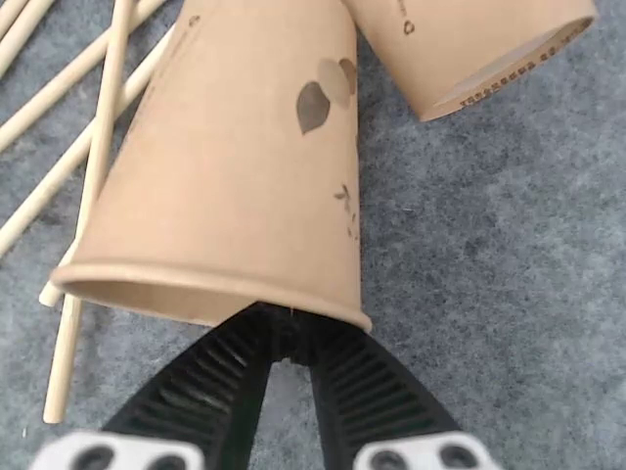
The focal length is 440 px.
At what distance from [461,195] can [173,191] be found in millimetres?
104

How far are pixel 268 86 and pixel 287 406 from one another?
0.101 metres

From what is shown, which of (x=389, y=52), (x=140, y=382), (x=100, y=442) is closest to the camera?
(x=100, y=442)

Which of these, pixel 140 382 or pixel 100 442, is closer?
pixel 100 442

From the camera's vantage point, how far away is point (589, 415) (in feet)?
0.471

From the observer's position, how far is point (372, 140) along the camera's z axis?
15.9 centimetres

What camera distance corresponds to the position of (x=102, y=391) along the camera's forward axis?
0.146m

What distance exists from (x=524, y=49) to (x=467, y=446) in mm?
98

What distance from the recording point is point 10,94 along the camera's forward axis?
162 mm

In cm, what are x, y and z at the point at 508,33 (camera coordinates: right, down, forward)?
(4.5, -4.9, 10.8)

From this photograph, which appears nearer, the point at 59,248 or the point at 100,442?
the point at 100,442

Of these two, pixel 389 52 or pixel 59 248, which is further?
pixel 59 248

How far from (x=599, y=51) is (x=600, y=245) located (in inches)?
2.87

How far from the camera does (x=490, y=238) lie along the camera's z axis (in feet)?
0.499

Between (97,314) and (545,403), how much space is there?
15.1cm

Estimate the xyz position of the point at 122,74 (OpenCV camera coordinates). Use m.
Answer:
(-0.071, -0.057, 0.156)

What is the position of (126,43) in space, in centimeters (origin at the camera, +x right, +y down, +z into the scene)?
(-7.0, -6.9, 15.9)

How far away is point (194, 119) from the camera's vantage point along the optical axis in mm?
91

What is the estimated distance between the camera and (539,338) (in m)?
0.147

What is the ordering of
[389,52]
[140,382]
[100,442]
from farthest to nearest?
[140,382]
[389,52]
[100,442]

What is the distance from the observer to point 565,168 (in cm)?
15.6

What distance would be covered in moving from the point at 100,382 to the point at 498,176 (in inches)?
5.99

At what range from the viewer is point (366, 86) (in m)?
0.162
